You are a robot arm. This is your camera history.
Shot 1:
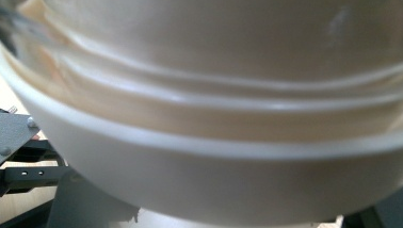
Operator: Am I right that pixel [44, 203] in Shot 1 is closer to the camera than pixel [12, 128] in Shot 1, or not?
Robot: No
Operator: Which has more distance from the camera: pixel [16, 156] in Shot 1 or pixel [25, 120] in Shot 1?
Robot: Pixel [16, 156] in Shot 1
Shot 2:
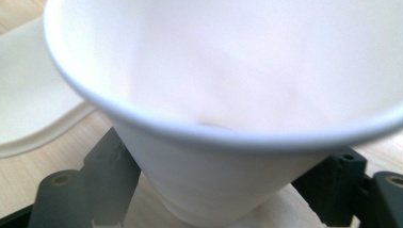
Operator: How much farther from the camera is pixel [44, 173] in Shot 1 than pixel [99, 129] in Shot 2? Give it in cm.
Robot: 2.9 cm
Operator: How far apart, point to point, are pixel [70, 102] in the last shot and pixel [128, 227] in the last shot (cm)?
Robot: About 8.2 cm
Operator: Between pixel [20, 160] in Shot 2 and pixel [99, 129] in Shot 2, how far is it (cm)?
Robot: About 4.4 cm
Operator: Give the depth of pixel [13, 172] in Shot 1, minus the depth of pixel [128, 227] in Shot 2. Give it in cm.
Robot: 4.8 cm
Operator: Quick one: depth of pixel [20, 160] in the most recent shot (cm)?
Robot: About 12.1 cm
